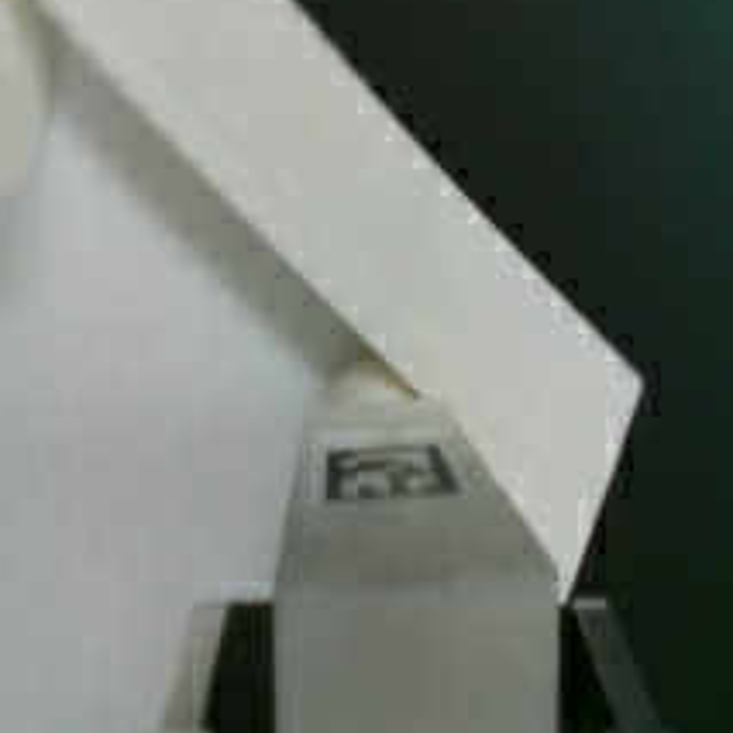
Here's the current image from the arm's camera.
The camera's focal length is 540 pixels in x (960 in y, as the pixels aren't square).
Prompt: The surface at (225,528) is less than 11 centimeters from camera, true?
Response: no

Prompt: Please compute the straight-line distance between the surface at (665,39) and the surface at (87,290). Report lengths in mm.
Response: 157

